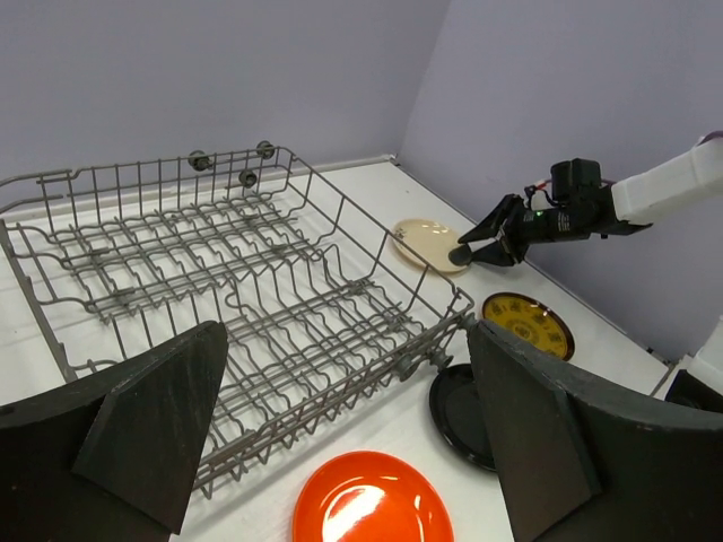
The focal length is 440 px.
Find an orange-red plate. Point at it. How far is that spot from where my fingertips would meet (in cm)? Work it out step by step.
Where the fingertips would meet: pixel (347, 325), depth ≈ 14.9 cm
Orange-red plate: pixel (365, 496), depth ≈ 43.1 cm
Ahead = object depth − fingertip depth = 43.1 − 14.9 = 28.2 cm
Right of the fingertips ≈ 0.6 cm
Down from the fingertips ≈ 19.9 cm
Distance = √(ahead² + right² + down²) = √(28.2² + 0.6² + 19.9²) = 34.5 cm
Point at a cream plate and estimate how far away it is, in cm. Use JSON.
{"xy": [430, 237], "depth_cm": 82.7}
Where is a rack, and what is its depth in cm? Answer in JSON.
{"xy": [131, 253], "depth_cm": 59.5}
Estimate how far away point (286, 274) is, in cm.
64.6
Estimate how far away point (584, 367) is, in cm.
66.3
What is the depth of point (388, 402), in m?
0.525
